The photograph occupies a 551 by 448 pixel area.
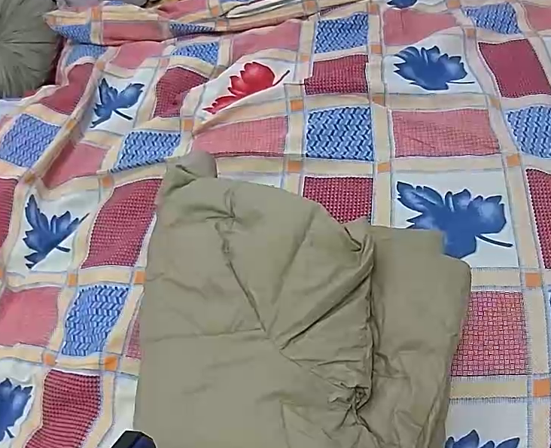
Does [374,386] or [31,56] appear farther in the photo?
[31,56]

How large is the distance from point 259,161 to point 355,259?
28.4cm

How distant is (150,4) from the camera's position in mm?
1148

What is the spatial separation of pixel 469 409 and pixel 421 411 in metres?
0.095

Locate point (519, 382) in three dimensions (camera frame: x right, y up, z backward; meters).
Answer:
(0.238, -0.151, -0.388)

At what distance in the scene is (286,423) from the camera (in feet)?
1.093

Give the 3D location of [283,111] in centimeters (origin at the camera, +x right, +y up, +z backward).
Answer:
(0.8, 17.1, -68.9)

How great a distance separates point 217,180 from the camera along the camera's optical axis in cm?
48.6

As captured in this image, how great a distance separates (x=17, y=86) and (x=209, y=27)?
47.8 centimetres

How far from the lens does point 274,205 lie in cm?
43.6

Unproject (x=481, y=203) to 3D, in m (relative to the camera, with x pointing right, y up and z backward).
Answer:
(0.252, 0.031, -0.535)

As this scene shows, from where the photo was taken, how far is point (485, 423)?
1.224 ft

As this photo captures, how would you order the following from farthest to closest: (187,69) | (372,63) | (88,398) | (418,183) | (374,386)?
1. (187,69)
2. (372,63)
3. (418,183)
4. (88,398)
5. (374,386)

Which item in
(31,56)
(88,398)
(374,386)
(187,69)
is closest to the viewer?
(374,386)

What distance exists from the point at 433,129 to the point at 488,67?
17.9 centimetres

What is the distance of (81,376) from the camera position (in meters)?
0.507

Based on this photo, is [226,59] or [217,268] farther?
[226,59]

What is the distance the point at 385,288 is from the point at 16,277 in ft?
1.827

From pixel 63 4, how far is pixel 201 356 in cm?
99.9

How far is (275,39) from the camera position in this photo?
80.6cm

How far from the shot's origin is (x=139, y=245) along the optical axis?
60.6cm

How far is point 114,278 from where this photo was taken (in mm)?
581

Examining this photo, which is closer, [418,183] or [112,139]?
[418,183]
